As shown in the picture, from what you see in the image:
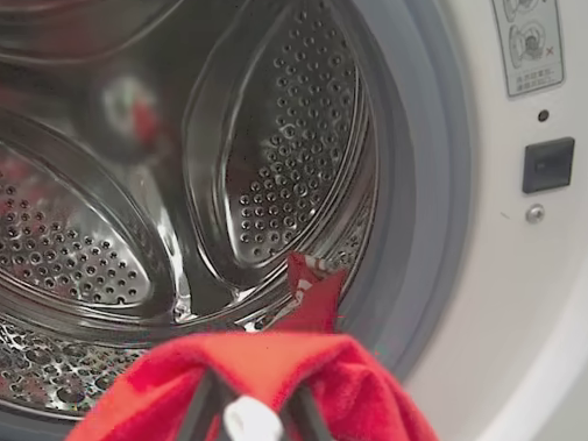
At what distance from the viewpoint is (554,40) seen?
0.726ft

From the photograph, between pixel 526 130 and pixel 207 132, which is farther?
pixel 207 132

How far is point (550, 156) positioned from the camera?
0.236 meters

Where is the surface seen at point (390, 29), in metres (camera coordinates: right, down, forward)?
(0.033, -0.065, 0.212)

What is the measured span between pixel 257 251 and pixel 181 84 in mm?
188

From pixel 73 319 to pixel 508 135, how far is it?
0.503 meters

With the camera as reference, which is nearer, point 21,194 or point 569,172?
point 569,172

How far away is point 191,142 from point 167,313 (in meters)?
0.190

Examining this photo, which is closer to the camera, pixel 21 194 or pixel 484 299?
pixel 484 299

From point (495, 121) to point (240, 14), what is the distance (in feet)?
1.109

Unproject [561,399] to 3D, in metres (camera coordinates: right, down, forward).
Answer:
(0.130, 0.086, 0.269)

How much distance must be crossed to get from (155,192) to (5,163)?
0.470 ft

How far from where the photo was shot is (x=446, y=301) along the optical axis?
25.4cm

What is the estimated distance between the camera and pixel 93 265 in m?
0.590

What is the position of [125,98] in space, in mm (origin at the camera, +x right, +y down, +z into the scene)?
(-151, -108, 528)

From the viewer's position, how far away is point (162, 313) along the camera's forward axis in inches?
24.20

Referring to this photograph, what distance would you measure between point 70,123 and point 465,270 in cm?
41.3

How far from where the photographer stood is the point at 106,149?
0.548 metres

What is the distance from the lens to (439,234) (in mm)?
239

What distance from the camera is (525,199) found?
242 millimetres

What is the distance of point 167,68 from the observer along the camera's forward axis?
0.523 metres
